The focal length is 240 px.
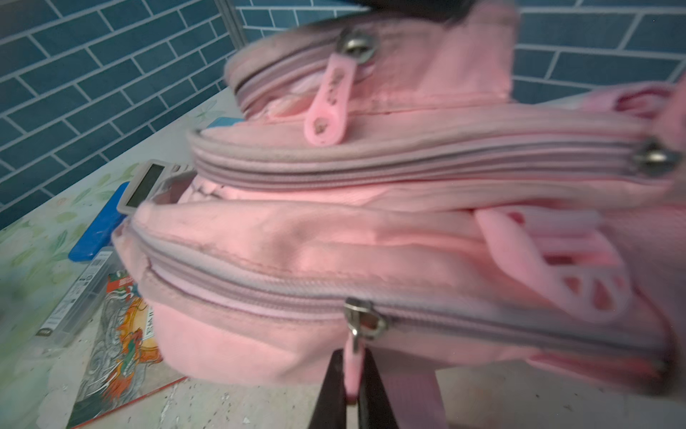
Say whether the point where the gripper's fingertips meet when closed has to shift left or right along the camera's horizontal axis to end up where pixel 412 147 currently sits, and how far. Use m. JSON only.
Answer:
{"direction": "right", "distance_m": 0.024}

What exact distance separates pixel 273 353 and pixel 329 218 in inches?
2.09

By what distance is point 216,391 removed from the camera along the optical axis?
0.242 meters

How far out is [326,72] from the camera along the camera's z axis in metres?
0.089

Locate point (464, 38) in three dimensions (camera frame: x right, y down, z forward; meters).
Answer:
(0.044, -0.064, 0.090)

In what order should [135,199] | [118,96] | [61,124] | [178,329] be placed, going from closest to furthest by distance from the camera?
[178,329], [135,199], [61,124], [118,96]

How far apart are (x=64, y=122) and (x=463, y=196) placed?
807mm

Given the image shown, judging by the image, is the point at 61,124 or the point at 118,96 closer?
the point at 61,124

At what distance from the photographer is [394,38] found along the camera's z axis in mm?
89

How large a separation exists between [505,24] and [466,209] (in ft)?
0.214

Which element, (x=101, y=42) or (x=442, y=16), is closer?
(x=442, y=16)

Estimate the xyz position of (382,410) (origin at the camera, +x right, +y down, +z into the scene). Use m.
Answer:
(0.010, 0.047, 0.065)

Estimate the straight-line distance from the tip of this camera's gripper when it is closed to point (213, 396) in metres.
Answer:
0.225

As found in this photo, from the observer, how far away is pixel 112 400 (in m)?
0.250

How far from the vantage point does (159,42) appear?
59.8 centimetres

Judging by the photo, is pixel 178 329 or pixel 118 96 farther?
pixel 118 96

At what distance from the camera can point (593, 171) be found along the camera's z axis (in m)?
0.093

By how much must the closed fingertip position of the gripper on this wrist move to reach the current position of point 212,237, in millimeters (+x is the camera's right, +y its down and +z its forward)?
(-54, -45, 0)

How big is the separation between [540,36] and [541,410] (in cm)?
42.3

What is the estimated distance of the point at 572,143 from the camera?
0.295 feet

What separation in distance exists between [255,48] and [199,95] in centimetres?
78.6

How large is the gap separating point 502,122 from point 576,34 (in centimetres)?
37.9

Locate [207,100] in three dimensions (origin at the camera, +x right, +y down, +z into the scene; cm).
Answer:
(-39.8, -32.4, 68.7)

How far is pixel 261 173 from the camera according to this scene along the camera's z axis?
9.7 cm

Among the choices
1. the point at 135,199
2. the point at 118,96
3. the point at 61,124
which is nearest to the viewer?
the point at 135,199

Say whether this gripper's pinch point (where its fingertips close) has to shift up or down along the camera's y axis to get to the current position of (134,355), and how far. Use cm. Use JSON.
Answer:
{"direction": "down", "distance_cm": 9.1}

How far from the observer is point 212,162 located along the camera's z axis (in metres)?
0.101
